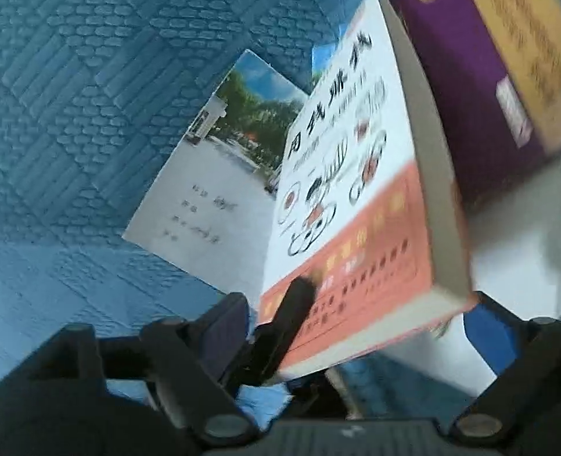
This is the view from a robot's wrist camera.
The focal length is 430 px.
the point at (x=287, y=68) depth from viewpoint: 32.7cm
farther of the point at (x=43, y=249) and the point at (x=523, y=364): The point at (x=43, y=249)
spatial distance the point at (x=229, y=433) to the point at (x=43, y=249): 38.8cm
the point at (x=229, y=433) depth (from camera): 6.0cm
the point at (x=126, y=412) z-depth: 6.2cm
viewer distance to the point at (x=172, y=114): 32.5cm
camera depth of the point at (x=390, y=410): 26.3cm
